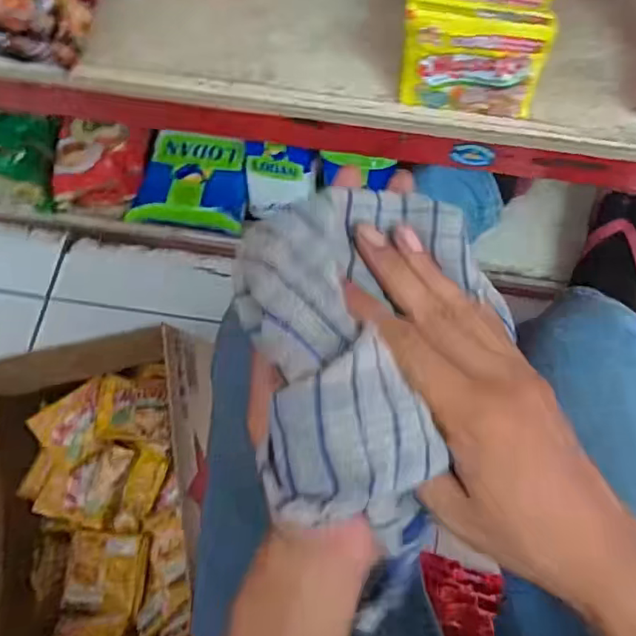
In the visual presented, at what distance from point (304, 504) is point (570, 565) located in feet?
0.405

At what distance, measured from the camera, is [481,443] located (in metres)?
0.249

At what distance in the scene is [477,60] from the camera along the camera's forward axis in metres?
0.323

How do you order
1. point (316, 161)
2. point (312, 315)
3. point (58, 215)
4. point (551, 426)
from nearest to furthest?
point (312, 315), point (551, 426), point (316, 161), point (58, 215)

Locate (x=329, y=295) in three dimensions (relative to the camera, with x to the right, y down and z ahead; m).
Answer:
(0.007, -0.011, 0.241)

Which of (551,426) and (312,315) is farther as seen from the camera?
(551,426)

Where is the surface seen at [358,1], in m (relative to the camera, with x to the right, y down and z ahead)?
(0.031, -0.238, 0.396)

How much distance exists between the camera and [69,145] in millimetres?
782

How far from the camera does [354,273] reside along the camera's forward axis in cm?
27.4

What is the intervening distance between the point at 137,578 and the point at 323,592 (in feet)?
1.669

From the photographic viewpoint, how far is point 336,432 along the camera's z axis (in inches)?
8.45

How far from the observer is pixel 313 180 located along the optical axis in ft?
2.390

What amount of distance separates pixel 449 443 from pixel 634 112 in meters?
0.275

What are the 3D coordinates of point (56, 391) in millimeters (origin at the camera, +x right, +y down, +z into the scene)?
(-309, 80, 772)

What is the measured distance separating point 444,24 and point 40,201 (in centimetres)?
66.5

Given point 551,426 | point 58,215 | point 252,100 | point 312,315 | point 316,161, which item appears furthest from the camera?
point 58,215

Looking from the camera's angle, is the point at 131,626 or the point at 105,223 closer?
the point at 131,626

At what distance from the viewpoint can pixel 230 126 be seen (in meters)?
0.406

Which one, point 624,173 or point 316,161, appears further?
point 316,161

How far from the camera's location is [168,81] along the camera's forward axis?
39.2cm

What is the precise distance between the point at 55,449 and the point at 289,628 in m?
0.517

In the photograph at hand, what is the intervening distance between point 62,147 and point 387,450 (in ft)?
2.357

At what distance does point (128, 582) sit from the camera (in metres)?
0.730
